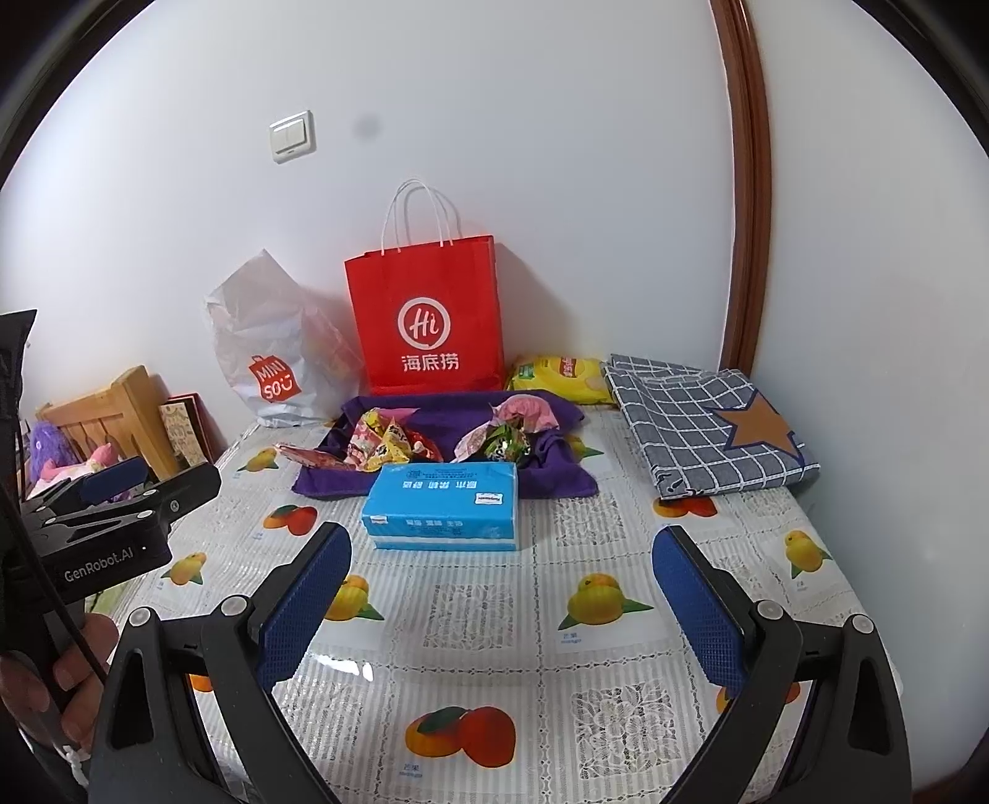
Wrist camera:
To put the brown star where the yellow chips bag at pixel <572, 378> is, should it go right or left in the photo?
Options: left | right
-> left
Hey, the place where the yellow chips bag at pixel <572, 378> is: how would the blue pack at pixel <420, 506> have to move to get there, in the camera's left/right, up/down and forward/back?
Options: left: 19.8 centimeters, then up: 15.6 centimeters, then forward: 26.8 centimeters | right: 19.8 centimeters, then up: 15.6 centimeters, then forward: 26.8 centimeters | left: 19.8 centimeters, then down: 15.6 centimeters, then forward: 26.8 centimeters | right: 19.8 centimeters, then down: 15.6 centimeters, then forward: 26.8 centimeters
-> right: 19.8 centimeters, then up: 15.6 centimeters, then forward: 26.8 centimeters
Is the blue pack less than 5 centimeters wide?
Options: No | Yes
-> No
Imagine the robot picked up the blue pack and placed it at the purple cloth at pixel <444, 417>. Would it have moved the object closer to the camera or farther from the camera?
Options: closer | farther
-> farther
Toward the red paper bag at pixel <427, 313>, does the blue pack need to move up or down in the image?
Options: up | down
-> up
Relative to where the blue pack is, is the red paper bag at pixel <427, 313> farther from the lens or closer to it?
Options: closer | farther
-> farther
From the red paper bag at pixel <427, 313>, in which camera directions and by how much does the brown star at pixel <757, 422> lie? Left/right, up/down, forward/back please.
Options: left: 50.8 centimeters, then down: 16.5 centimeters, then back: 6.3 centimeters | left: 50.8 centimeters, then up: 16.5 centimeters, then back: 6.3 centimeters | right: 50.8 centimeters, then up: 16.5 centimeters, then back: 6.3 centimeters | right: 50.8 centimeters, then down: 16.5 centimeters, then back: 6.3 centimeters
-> right: 50.8 centimeters, then down: 16.5 centimeters, then back: 6.3 centimeters
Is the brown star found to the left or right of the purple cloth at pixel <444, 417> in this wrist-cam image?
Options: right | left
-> right
